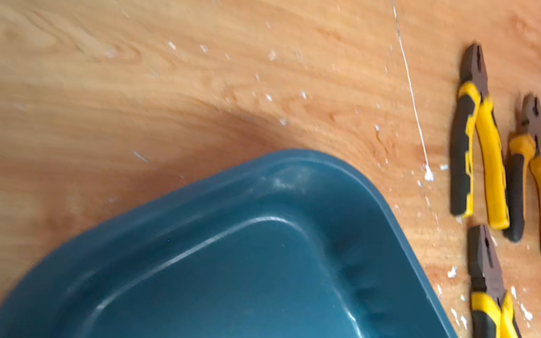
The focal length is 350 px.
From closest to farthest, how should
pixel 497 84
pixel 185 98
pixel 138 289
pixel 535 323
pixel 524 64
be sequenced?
pixel 138 289 → pixel 185 98 → pixel 535 323 → pixel 497 84 → pixel 524 64

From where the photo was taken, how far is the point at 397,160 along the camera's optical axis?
0.265 metres

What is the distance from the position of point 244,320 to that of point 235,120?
11.3cm

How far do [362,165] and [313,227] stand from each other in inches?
2.62

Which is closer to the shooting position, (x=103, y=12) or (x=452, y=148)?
(x=103, y=12)

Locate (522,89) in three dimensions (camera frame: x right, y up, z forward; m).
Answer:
(0.286, 0.085, 0.358)

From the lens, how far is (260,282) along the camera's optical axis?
0.657 ft

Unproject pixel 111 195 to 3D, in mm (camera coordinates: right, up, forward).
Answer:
(-78, -13, 196)

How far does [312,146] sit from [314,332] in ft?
0.373

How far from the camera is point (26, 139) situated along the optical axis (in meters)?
0.194

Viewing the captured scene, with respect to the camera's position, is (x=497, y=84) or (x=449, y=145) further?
(x=497, y=84)

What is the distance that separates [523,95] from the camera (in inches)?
14.03

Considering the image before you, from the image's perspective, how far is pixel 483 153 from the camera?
0.296 m

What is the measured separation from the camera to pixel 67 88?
0.680 feet

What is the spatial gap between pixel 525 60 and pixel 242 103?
36.0cm

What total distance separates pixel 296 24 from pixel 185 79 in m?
0.098

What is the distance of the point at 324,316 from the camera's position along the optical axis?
8.05 inches

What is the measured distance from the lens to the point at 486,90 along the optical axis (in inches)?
12.15

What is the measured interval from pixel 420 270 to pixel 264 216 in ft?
0.308

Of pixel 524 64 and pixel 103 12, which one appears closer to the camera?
pixel 103 12

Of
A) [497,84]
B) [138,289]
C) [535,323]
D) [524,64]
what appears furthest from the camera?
[524,64]

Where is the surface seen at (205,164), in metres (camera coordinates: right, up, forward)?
(-0.035, 0.002, 0.216)

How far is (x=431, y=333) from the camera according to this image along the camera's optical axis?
0.168m
